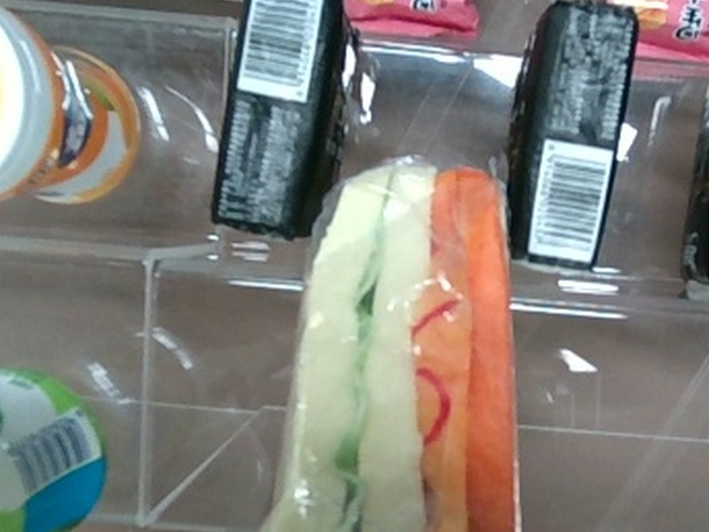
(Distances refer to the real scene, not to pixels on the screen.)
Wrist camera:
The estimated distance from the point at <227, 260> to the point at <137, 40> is 16.9 centimeters.
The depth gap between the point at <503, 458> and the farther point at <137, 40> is 20.6 centimeters.
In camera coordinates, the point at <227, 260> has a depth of 23.6 centimeters.
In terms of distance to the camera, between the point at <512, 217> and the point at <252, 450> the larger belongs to the point at <252, 450>.
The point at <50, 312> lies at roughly 39.0 centimeters from the camera.
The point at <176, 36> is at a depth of 36.2 centimeters.
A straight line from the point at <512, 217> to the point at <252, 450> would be 14.6 centimeters long.
